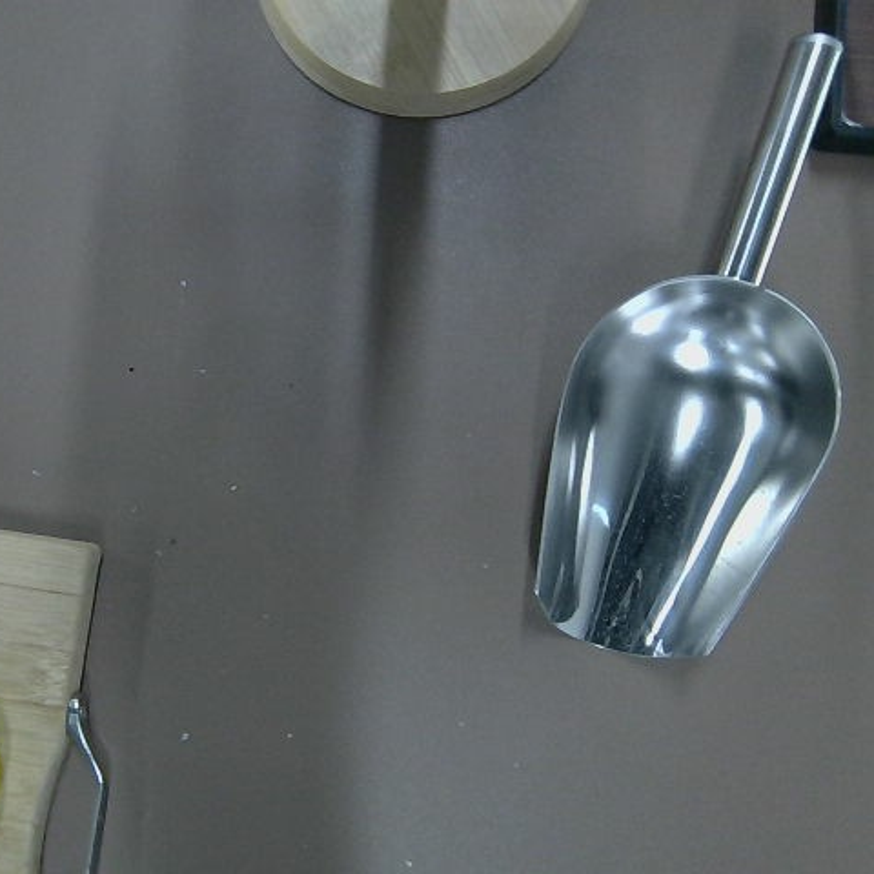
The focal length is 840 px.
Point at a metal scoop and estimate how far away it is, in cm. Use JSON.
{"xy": [694, 432], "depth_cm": 31.9}
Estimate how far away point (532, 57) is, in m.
0.36
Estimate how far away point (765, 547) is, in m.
0.32
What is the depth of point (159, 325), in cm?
36.5
